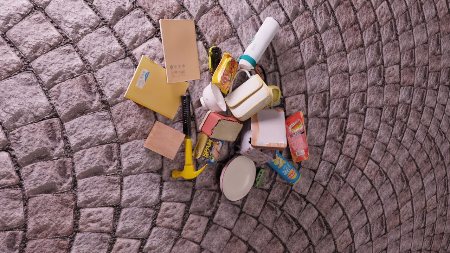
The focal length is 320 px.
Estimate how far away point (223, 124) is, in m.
1.134
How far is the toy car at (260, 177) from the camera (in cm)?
135.9
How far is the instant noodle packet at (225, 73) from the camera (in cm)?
118.8
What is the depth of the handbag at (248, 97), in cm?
121.2
